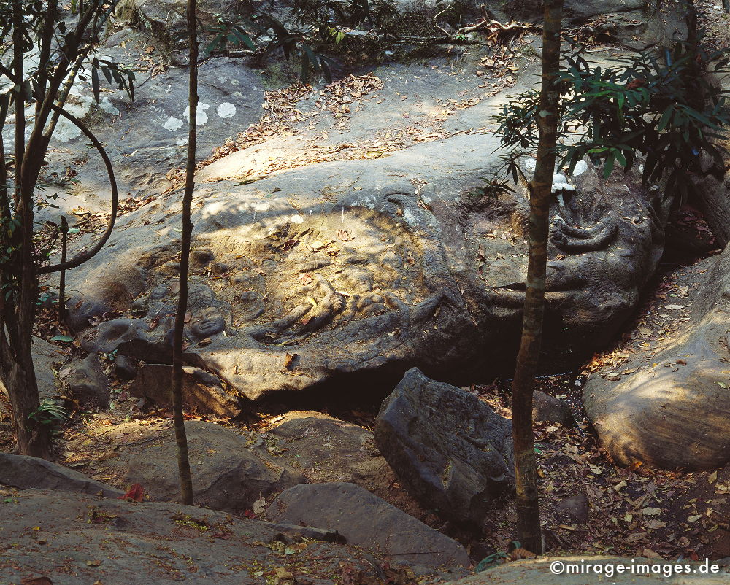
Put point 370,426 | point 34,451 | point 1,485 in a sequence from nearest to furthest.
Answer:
point 1,485
point 34,451
point 370,426

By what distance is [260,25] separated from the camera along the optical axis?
8.63ft

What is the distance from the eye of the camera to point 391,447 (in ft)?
12.8

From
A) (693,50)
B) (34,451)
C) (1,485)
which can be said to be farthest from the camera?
(34,451)

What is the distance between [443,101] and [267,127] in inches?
108

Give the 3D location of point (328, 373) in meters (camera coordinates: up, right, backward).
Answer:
(-0.67, -0.30, -4.78)

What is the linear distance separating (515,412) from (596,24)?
8599 millimetres

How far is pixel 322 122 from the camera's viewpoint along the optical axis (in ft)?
28.6

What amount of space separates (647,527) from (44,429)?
13.7ft

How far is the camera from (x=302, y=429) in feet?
14.9

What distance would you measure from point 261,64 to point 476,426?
7.76 metres

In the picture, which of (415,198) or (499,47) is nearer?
(415,198)

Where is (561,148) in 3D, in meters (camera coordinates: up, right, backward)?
(0.66, 0.89, -2.64)

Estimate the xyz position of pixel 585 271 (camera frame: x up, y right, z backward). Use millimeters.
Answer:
(205, 2172, -5691)

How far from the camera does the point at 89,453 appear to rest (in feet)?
13.7

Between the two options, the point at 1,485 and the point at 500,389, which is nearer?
the point at 1,485

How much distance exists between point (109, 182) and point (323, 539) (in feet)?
21.6

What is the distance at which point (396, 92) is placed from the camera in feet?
30.5

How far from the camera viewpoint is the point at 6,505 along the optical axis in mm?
2746

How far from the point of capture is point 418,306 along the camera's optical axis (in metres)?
5.17

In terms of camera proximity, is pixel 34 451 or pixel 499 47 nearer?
pixel 34 451

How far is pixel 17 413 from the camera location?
381 centimetres

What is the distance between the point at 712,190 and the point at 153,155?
24.1ft
